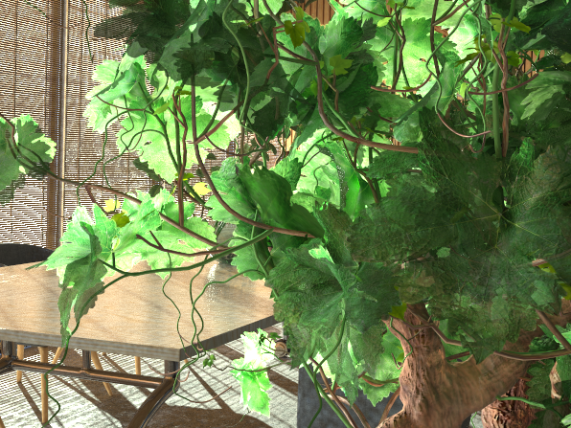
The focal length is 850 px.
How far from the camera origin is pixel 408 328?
0.67 metres

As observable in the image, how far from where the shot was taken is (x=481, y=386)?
65 centimetres

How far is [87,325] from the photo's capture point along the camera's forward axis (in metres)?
2.98

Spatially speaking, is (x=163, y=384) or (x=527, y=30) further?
(x=163, y=384)

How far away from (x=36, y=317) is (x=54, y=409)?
2316mm

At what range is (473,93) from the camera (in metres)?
0.45

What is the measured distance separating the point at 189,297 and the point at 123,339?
2.78 feet

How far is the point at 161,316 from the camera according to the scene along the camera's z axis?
3.15 m

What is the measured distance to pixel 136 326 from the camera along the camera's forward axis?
116 inches

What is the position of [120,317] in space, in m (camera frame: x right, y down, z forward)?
(-0.59, 0.37, 3.12)

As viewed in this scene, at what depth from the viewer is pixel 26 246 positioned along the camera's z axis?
5.65 m

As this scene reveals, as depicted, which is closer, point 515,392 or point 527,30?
point 527,30

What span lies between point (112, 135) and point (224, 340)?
5.14 meters

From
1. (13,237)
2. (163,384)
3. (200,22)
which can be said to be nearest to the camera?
(200,22)

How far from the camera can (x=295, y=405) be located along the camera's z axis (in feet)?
17.5

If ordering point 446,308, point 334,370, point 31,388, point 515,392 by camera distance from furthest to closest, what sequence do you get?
point 31,388 > point 515,392 > point 334,370 > point 446,308

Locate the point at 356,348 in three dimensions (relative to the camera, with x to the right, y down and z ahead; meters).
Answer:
(0.04, 0.07, 0.45)

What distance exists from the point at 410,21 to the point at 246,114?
0.37m

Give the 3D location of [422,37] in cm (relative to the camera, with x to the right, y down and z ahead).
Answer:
(15, -19, 90)

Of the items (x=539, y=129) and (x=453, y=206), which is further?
(x=539, y=129)

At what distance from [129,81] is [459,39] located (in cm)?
41

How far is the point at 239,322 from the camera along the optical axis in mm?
3054

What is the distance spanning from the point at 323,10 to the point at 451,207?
9.39m
